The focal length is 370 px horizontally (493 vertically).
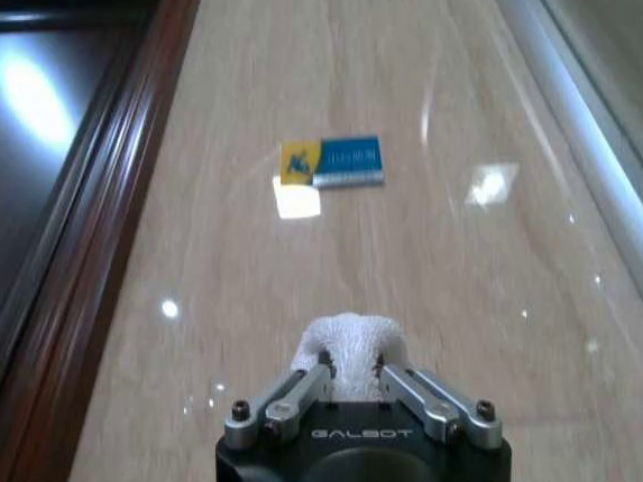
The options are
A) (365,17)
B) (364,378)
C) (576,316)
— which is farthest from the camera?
(365,17)

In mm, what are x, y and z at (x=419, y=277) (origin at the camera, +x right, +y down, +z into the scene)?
(96, 27, 356)

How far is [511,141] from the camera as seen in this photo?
0.434 metres

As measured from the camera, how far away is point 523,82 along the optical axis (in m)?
0.483

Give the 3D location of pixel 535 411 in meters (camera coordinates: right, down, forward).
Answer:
(0.174, 0.104, 0.289)

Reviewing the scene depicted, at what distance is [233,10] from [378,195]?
0.400 metres

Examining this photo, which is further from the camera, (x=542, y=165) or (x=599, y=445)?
(x=542, y=165)

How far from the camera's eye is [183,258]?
388 millimetres

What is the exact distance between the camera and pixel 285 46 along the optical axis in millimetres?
563

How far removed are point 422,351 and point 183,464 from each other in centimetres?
21.0

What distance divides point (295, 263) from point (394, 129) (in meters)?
0.190

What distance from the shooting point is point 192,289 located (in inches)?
14.52

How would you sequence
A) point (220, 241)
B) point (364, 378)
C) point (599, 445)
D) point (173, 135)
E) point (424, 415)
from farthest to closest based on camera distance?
point (173, 135)
point (220, 241)
point (599, 445)
point (364, 378)
point (424, 415)

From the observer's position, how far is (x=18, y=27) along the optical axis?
2.845 ft

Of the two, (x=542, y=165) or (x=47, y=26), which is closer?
(x=542, y=165)

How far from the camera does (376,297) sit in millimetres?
349

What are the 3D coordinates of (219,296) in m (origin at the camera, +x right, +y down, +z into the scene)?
(-0.101, 0.041, 0.363)

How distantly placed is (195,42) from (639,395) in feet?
2.100

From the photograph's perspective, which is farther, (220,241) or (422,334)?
(220,241)

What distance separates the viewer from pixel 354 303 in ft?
1.142

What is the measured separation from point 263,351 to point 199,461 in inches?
3.26

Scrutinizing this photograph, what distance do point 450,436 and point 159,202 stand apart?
1.264ft

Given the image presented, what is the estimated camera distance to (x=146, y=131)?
45.7 cm
